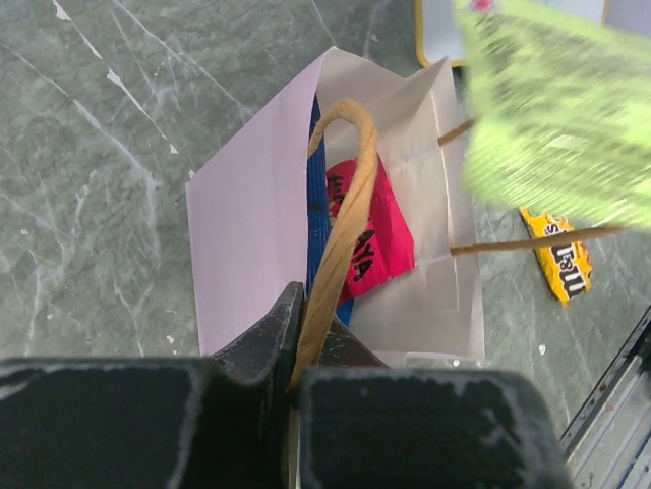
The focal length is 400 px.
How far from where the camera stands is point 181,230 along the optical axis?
341mm

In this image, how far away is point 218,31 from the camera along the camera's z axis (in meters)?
0.393

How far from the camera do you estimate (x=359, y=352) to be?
0.085 metres

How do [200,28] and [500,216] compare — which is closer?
[200,28]

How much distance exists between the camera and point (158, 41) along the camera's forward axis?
1.222 feet

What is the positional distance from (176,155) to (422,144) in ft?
0.767

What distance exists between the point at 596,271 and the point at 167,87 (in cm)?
50.7

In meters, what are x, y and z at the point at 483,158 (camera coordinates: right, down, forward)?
(0.029, -0.016, 0.072)

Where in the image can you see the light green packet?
[554,117]

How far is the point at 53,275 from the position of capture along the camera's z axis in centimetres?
30.6

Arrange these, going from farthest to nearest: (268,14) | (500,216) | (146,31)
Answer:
(500,216)
(268,14)
(146,31)

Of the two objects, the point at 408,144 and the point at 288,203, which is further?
the point at 408,144

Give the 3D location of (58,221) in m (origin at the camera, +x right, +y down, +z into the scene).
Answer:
(-0.213, -0.020, 0.316)

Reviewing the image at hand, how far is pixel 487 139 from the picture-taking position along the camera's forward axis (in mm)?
71

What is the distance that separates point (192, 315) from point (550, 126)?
0.310 meters

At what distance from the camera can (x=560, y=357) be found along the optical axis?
423 mm

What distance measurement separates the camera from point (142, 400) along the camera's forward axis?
3.2 centimetres

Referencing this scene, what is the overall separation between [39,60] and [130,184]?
0.134m
